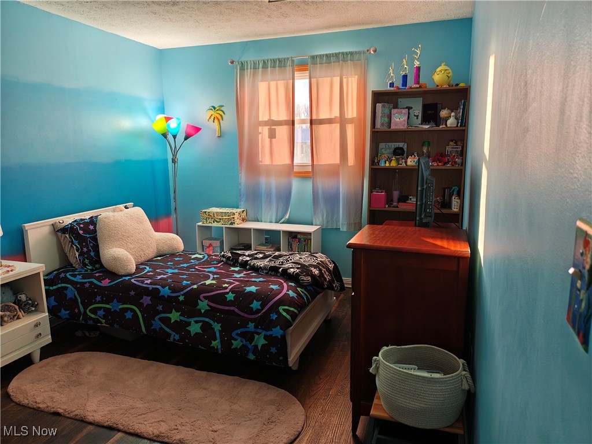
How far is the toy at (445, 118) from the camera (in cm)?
352.0
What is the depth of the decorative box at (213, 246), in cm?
441.8
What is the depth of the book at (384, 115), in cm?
366.0
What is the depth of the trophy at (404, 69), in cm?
356.0
